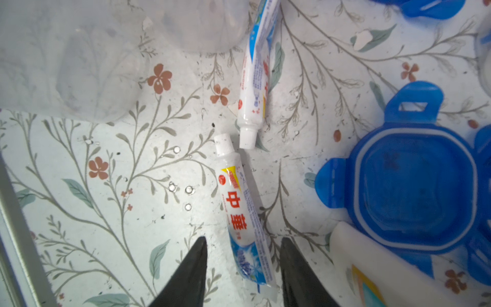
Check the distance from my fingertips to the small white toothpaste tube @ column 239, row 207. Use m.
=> ~0.022 meters.
